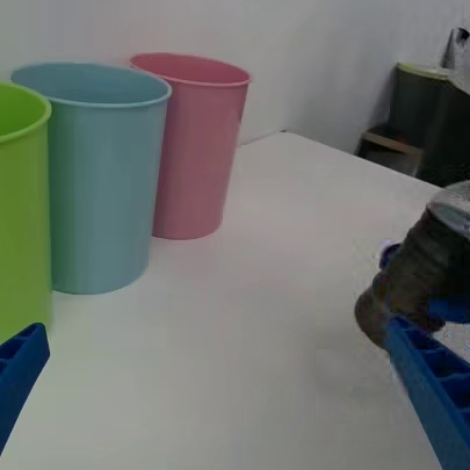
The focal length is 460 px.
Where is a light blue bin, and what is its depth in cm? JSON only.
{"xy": [106, 143], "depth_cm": 39.7}
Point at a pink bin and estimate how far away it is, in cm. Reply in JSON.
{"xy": [204, 114], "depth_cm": 51.5}
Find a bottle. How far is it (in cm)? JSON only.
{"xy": [457, 238], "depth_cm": 29.0}
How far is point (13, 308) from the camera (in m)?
0.346
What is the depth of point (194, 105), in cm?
50.6
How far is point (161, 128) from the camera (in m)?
0.452
